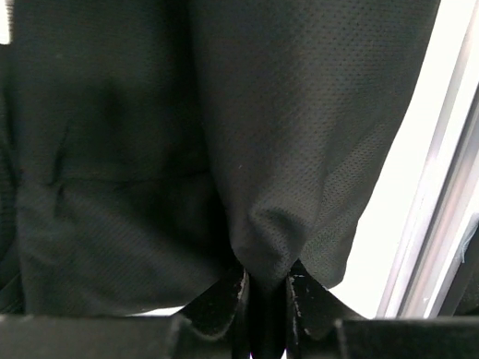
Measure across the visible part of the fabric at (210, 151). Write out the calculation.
Real span ≈ 13.6 cm
Edges: (16, 151), (388, 151)
Span in the image = 388 − 16 = 372 px
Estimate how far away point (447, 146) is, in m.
0.176
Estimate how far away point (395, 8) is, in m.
0.099
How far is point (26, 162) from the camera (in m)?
0.122
